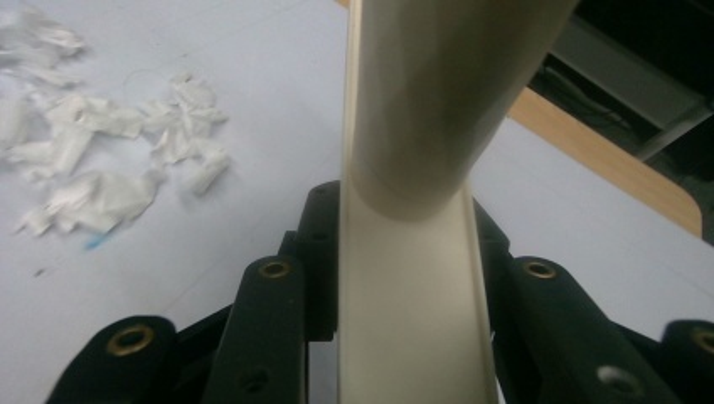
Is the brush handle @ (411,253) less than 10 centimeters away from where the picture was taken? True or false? true
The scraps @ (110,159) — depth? The scraps @ (110,159) has a depth from the camera of 18.5 centimeters.
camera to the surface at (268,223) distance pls The camera sees the surface at (268,223) at a depth of 19.1 centimeters.
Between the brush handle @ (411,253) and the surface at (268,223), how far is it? The distance of the surface at (268,223) from the brush handle @ (411,253) is about 12.6 centimeters.
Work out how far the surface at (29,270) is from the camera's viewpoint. The surface at (29,270) lies at roughly 14.9 centimeters from the camera.
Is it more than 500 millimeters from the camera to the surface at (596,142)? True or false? false
